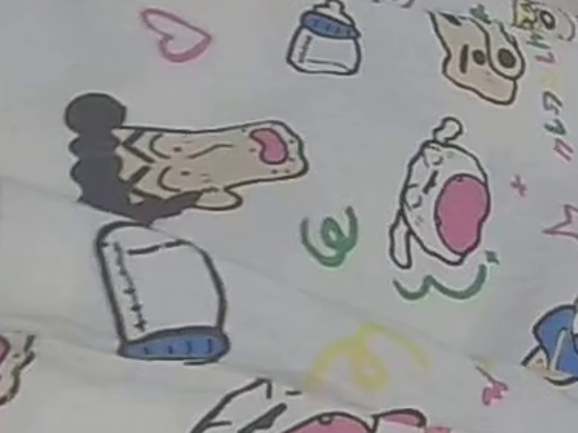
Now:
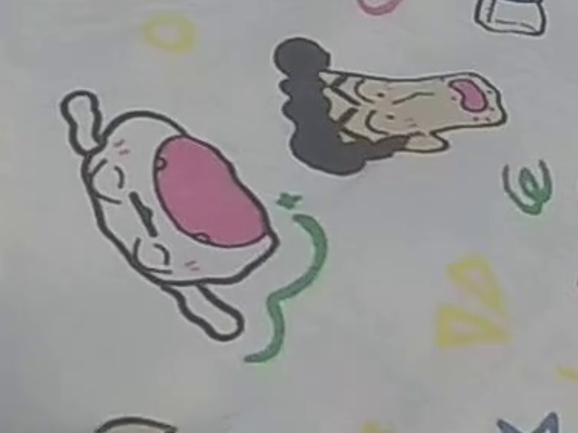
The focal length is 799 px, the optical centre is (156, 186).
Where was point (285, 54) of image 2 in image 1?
[78, 112]
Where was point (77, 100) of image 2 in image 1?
out of view
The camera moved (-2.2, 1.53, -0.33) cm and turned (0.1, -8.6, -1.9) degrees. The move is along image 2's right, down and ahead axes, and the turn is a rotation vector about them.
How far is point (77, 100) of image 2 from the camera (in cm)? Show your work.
Same point in image 1: out of view, so can't triangulate
Depth by eye ≈ 17.0 cm
